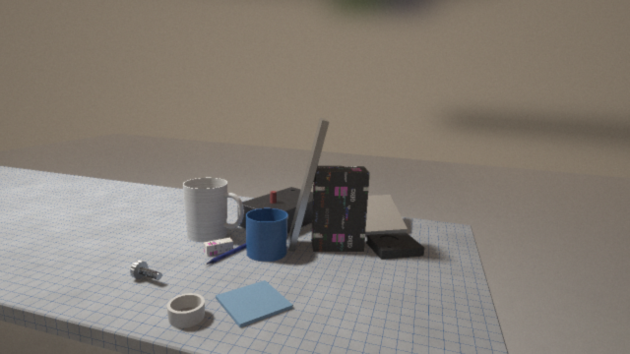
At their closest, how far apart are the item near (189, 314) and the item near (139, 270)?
Roughly 0.080 metres.
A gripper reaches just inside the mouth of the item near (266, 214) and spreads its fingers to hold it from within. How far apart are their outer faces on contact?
Roughly 0.072 metres.
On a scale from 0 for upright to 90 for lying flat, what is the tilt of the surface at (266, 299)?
Roughly 90 deg.
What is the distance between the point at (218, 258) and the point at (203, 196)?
Roughly 0.126 metres.
